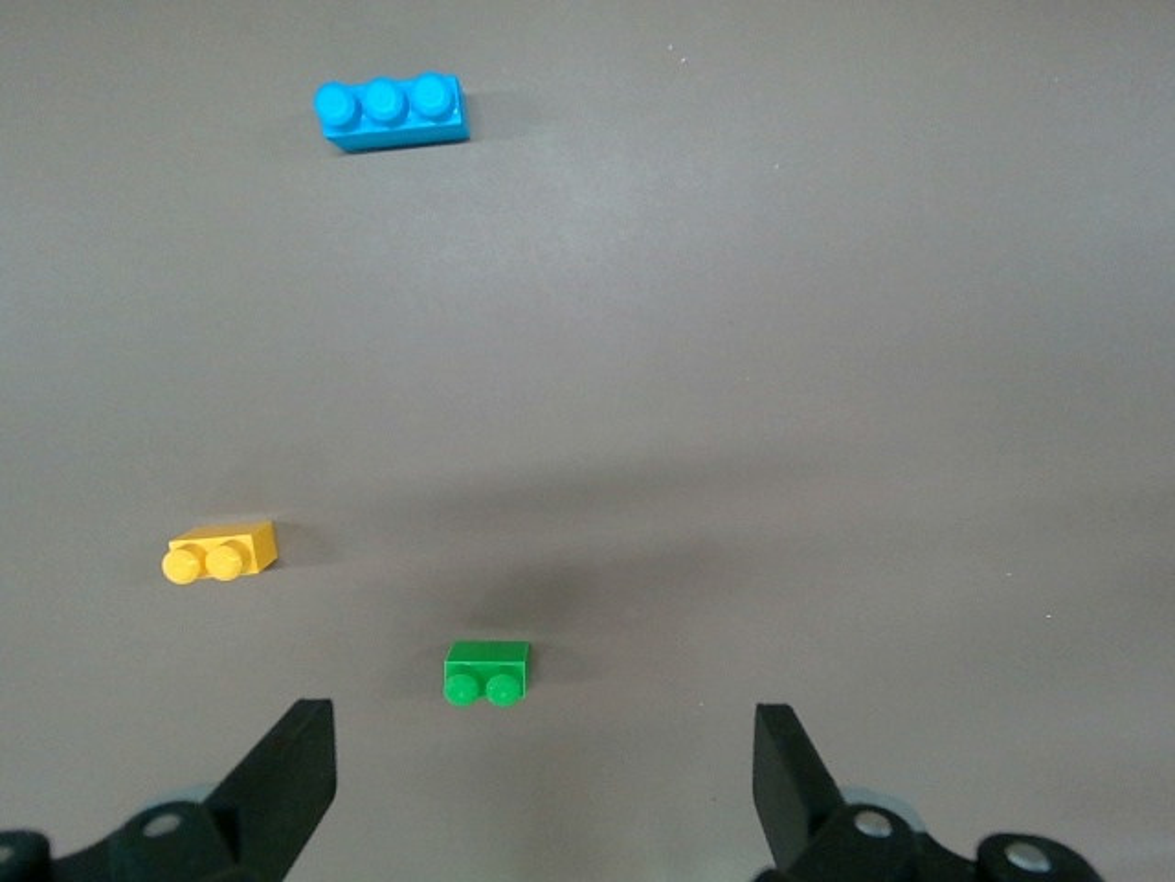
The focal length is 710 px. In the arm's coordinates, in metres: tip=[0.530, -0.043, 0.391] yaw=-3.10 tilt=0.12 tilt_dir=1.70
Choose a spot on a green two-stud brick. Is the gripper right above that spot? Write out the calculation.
Green two-stud brick: at (483, 669)
Going straight down, the gripper lands at: (574, 425)
Error right in the image ≈ -0.074 m
Error up in the image ≈ -0.181 m
Image right, in the arm's axes = (cos(yaw), sin(yaw)) = (cos(-3.10), sin(-3.10)) = (-0.999, -0.042)
Image up, in the arm's axes = (-sin(yaw), cos(yaw)) = (0.042, -0.999)
Move = error right × image right + error up × image up = -0.074 × (-0.999, -0.042) + (-0.181) × (0.042, -0.999) = (0.066, 0.184) m
Goal = tip + move = (0.530, -0.043) + (0.066, 0.184) = (0.596, 0.141) m
Distance to move = √(0.066² + 0.184²) = 0.195 m
Lined up (within 0.02 m)? 0.195 ≥ 0.02, so no
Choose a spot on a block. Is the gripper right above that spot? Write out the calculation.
Block: at (380, 114)
Going straight down, the gripper lands at: (574, 425)
Error right in the image ≈ -0.122 m
Error up in the image ≈ 0.217 m
Image right, in the arm's axes = (cos(yaw), sin(yaw)) = (cos(-3.10), sin(-3.10)) = (-0.999, -0.042)
Image up, in the arm's axes = (-sin(yaw), cos(yaw)) = (0.042, -0.999)
Move = error right × image right + error up × image up = -0.122 × (-0.999, -0.042) + 0.217 × (0.042, -0.999) = (0.131, -0.212) m
Goal = tip + move = (0.530, -0.043) + (0.131, -0.212) = (0.661, -0.255) m
Distance to move = √(0.131² + (-0.212)²) = 0.249 m
Lined up (within 0.02 m)? 0.249 ≥ 0.02, so no
